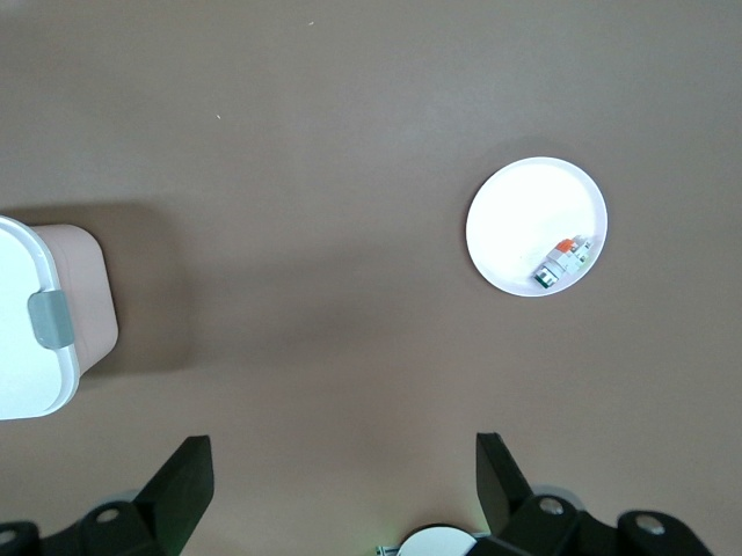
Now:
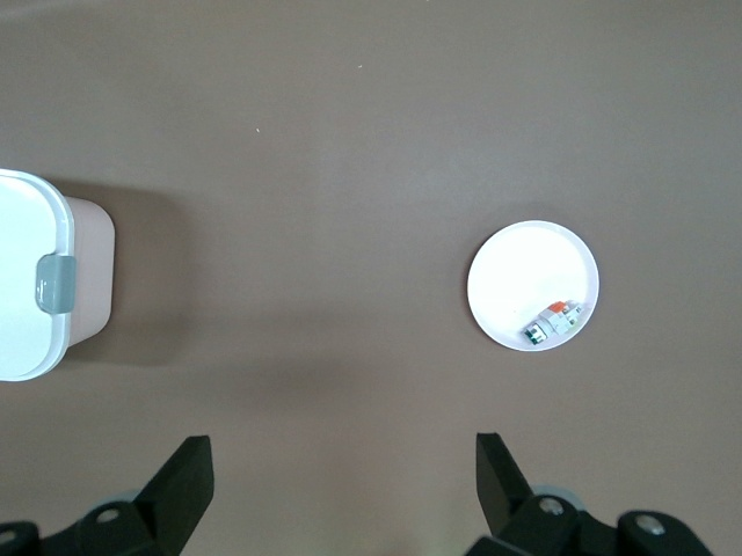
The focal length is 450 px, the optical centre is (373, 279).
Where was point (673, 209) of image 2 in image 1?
[681, 116]
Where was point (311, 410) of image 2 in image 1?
[331, 387]
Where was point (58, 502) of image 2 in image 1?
hidden
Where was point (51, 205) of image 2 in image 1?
[23, 243]
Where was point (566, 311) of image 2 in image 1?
[574, 248]
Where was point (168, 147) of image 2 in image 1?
[132, 152]
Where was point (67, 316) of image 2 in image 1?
[71, 348]
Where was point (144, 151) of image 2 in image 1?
[109, 160]
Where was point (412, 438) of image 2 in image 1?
[435, 398]
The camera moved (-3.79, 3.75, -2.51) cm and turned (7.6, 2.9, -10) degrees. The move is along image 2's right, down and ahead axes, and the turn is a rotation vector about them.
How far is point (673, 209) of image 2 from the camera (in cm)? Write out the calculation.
Match in image 1: (681, 116)
Lens distortion: small
With the camera's turn undone = (681, 116) rotated by (-7.6, -2.9, 10) degrees = (657, 234)
Parallax in y = 234 - 209 = 25 px
Pixels from centre = 234 - 279 = -45 px
Depth = (focal length * move down - pixels from centre * move ahead) / parallax = (450 * 3.75 - (-45) * (-2.51)) / 25 = (1687.5 - 112.95) / 25 = 1574.55 / 25 = 63.0 cm
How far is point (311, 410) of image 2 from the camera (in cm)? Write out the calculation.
Match in image 1: (331, 387)
Lens distortion: small
With the camera's turn undone = (331, 387) rotated by (-7.6, -2.9, 10) degrees = (281, 442)
Parallax in y = 442 - 410 = 32 px
Pixels from centre = 442 - 279 = 163 px
Depth = (focal length * move down - pixels from centre * move ahead) / parallax = (450 * 3.75 - 163 * (-2.51)) / 32 = (1687.5 - (-409.13)) / 32 = 2096.63 / 32 = 65.5 cm
